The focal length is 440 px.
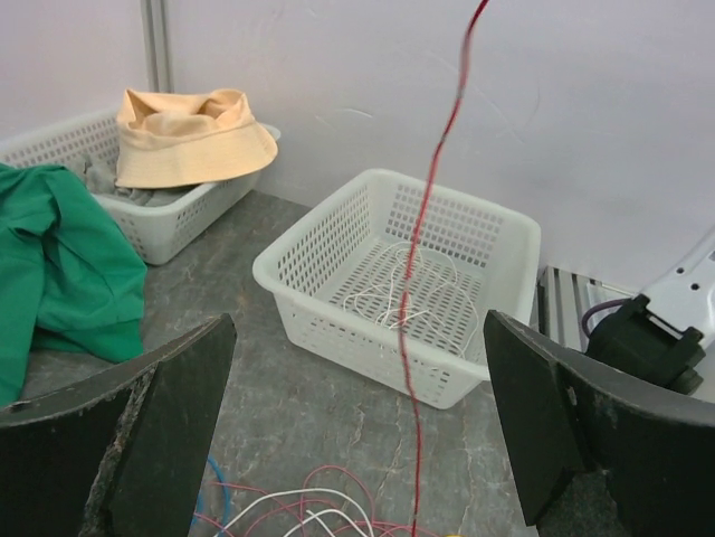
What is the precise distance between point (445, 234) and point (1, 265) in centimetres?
52.7

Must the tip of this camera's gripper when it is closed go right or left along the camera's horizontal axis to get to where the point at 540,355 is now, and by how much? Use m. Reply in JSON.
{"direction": "right", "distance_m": 0.043}

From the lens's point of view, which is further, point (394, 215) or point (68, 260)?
point (394, 215)

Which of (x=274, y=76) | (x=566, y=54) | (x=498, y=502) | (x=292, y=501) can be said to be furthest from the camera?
(x=274, y=76)

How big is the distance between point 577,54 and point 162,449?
654 mm

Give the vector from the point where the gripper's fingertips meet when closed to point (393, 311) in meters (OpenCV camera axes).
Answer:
(0.039, 0.033, 0.404)

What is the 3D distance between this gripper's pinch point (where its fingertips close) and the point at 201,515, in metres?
0.275

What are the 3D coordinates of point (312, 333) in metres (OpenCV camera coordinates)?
(-0.052, 0.065, 0.446)

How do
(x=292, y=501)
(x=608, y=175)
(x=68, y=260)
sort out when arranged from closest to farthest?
1. (x=292, y=501)
2. (x=68, y=260)
3. (x=608, y=175)

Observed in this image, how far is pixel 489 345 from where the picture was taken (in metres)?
0.143

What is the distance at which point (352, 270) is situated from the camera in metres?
0.613

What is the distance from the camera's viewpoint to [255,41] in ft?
2.253

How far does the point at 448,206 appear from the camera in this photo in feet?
2.133

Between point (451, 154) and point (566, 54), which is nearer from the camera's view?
point (566, 54)

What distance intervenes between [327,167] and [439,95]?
222 millimetres

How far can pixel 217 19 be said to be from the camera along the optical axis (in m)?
0.687

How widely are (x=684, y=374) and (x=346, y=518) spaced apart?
0.999ft

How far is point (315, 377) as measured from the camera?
0.457 metres

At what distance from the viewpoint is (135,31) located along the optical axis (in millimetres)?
695

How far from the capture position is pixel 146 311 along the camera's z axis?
0.491m

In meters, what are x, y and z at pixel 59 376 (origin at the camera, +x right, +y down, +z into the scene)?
(-0.285, 0.099, 0.405)

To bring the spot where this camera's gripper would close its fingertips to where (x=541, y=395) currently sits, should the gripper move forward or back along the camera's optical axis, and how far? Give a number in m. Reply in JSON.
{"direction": "back", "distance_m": 0.047}

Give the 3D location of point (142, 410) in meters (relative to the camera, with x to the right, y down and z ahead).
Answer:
(-0.045, 0.028, 0.087)

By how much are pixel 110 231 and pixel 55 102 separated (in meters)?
0.310

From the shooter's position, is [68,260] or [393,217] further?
[393,217]

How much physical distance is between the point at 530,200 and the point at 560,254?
10.6 cm

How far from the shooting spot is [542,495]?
102mm
